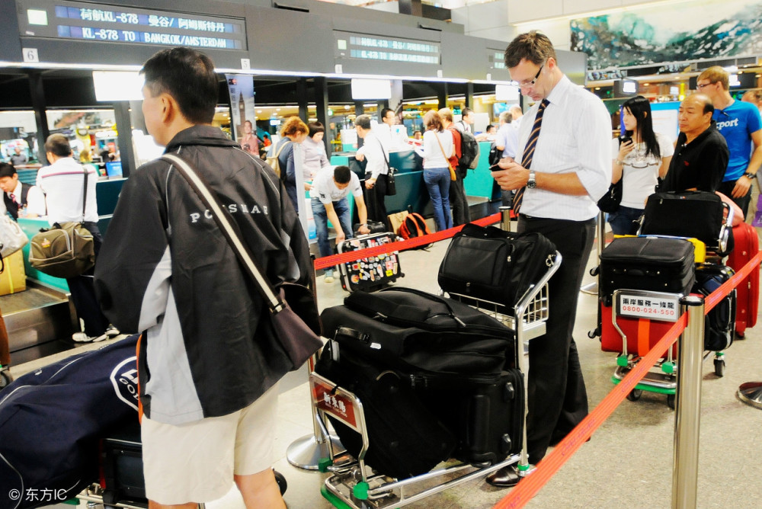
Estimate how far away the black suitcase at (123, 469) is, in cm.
195.4
